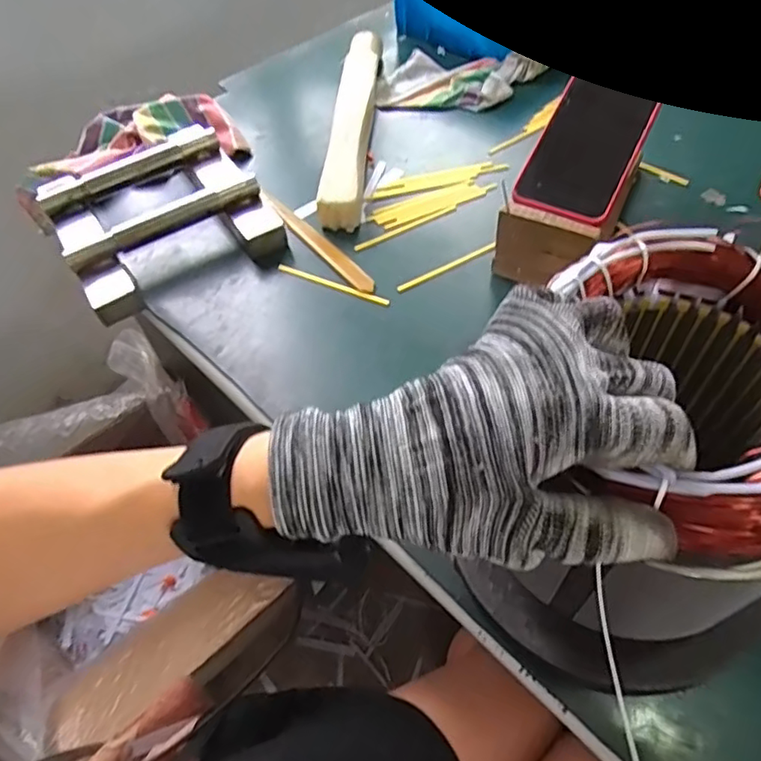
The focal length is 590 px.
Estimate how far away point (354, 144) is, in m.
0.630
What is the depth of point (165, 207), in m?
0.535
